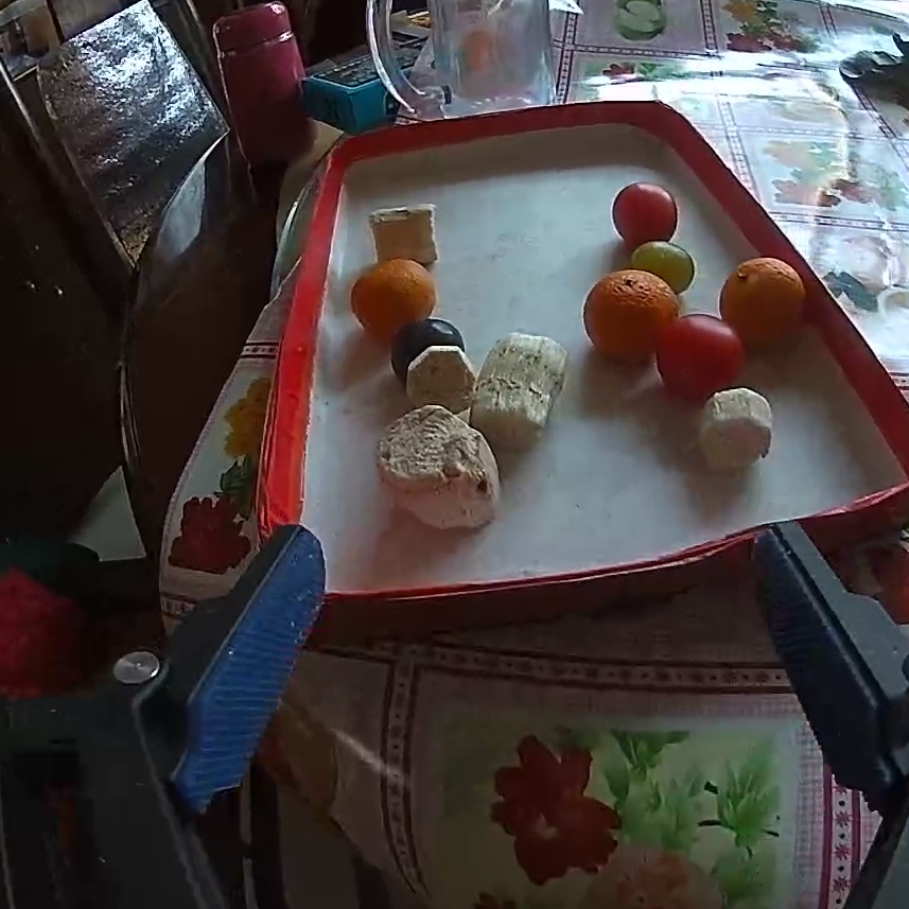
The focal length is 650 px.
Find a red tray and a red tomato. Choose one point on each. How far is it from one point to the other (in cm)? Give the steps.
Red tray: pixel (612, 510), depth ≈ 20.4 cm
Red tomato: pixel (701, 356), depth ≈ 21.9 cm
Gap in the image plane ≈ 5.9 cm
Depth gap = 21.9 - 20.4 = 1.5 cm
Straight-line distance = √(gap in the image plane² + depth gap²) = √(5.9² + 1.5²) = 6.1 cm
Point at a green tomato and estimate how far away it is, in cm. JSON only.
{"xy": [653, 256], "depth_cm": 26.9}
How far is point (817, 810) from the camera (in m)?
0.127
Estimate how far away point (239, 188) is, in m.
0.481
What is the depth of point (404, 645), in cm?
17.6
